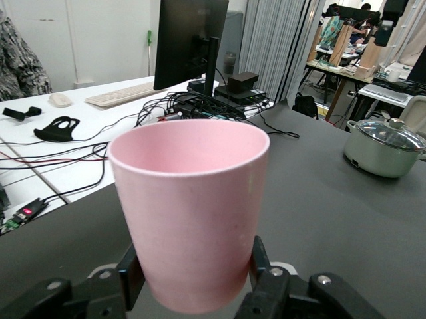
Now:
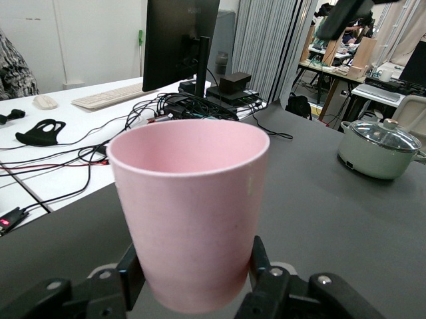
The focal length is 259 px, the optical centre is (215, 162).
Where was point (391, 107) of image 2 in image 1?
[398, 107]
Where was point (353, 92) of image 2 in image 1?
[360, 92]
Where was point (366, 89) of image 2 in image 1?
[373, 89]
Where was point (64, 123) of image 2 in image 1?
[78, 120]
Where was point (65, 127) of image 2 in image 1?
[79, 124]
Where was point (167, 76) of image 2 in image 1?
[177, 75]
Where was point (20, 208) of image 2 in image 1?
[41, 199]
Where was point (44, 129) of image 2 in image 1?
[59, 125]
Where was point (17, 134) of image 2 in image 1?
[35, 130]
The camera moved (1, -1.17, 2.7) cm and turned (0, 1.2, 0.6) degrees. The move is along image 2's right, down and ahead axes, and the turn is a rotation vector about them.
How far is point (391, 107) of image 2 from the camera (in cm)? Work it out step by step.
Same point in image 1: (398, 107)
Lens distortion: small
Corrected for the turn = (398, 107) rotated by (0, -1.2, -0.6) degrees = (389, 106)
Disparity in x = 389 - 391 = -2 px, too small to triangulate
Depth: about 206.1 cm
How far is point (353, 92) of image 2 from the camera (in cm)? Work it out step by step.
Same point in image 1: (360, 92)
Lens distortion: small
Corrected for the turn = (360, 92) rotated by (0, -1.2, -0.6) degrees = (352, 91)
Disparity in x = 352 - 353 = -1 px, too small to triangulate
Depth: about 205.5 cm
